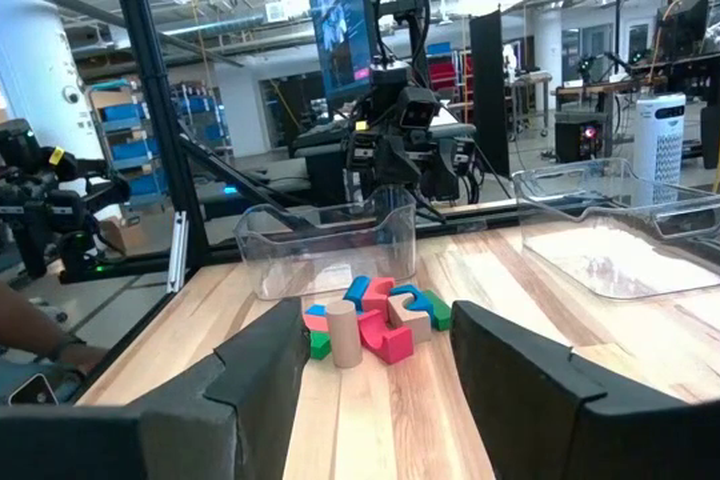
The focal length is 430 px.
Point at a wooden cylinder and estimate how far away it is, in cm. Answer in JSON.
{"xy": [342, 319], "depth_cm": 40.0}
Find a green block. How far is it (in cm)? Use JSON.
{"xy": [440, 307], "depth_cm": 46.9}
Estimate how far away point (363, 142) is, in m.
0.57
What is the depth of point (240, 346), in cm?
7.8
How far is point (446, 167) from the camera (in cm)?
59.7
